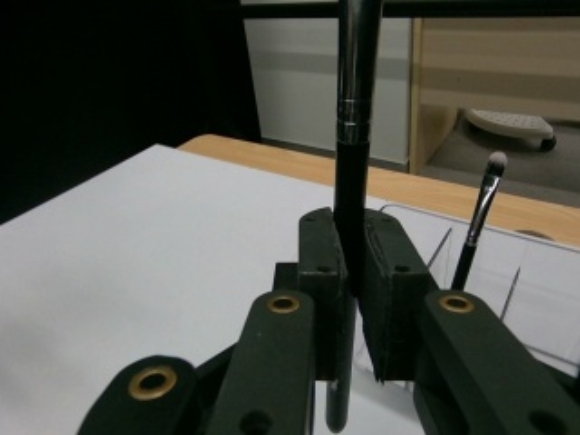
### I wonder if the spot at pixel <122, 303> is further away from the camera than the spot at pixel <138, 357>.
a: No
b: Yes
b: Yes

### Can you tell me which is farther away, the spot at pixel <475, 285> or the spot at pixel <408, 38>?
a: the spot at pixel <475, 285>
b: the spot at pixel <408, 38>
b: the spot at pixel <408, 38>

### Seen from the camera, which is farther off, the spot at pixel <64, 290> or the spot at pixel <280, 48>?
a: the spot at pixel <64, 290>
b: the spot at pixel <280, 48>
b: the spot at pixel <280, 48>

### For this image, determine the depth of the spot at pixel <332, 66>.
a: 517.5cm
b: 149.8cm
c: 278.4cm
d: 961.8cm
b: 149.8cm

